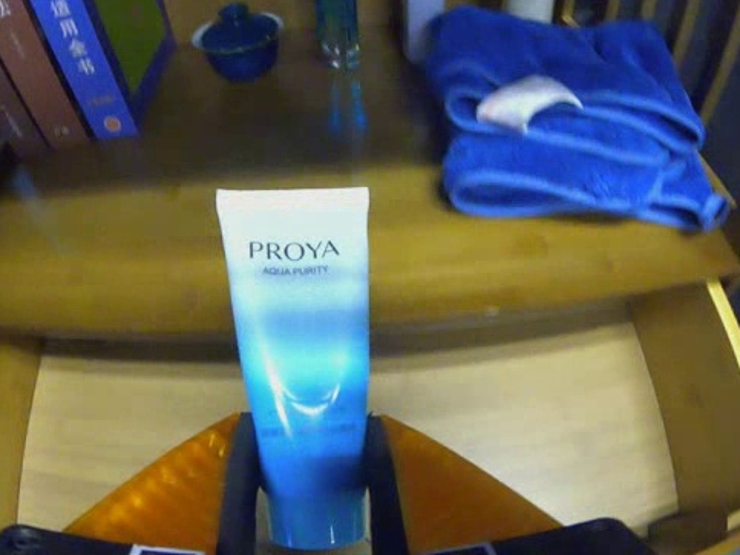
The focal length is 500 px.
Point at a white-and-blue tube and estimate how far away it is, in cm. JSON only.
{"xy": [299, 338], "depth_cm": 12.5}
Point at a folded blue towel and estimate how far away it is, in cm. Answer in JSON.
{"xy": [563, 115], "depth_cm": 24.2}
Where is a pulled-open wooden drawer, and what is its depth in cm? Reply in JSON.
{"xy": [549, 414], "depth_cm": 29.5}
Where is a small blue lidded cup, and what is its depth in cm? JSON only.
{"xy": [239, 40], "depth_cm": 37.5}
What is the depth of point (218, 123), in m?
0.377
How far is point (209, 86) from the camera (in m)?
0.419
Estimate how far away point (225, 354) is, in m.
0.357
